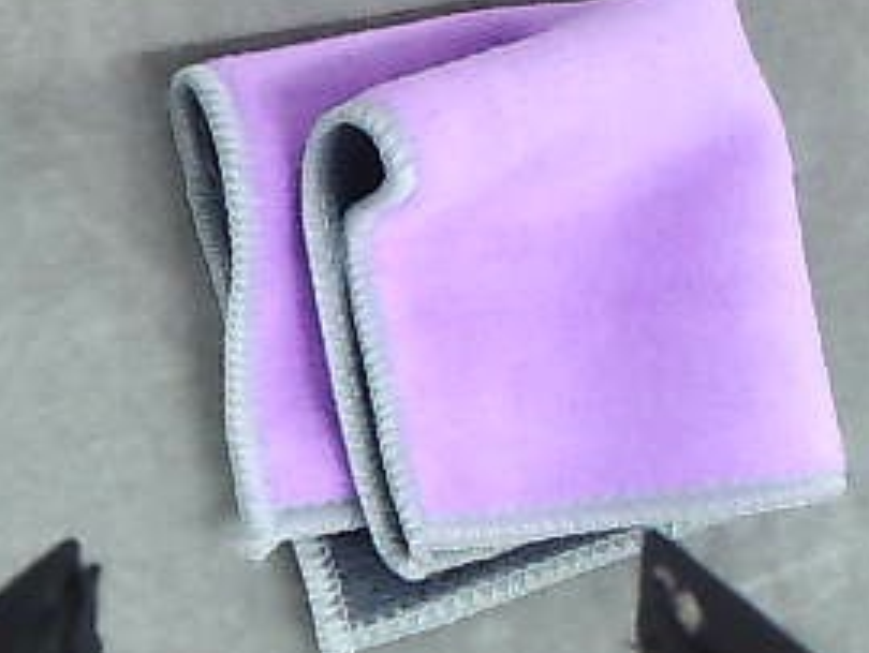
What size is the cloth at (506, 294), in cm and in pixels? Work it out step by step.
Actual size ≈ 12.1 cm
Endpoints: (450, 18), (563, 573)
Apparent size = √((563 - 450)² + (573 - 18)²) = 566 px
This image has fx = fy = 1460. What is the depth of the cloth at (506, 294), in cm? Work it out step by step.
Distance from the camera = focal length × actual size / apparent size = 1460 × 12.1 / 566 = 31.2 cm
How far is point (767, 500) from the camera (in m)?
0.33
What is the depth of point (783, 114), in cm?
36.0
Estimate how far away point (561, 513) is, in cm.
30.6
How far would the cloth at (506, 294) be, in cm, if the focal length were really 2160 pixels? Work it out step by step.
Distance from the camera = focal length × actual size / apparent size = 2160 × 12.1 / 566 = 46.2 cm
